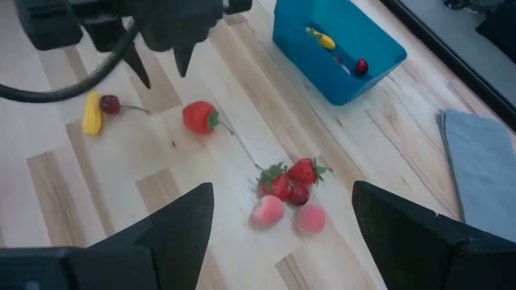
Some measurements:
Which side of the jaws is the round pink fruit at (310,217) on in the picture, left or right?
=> right
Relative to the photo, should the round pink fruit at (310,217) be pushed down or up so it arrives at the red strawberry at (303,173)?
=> up
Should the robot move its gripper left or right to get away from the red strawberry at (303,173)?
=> left
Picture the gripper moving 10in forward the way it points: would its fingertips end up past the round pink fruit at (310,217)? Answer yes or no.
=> yes
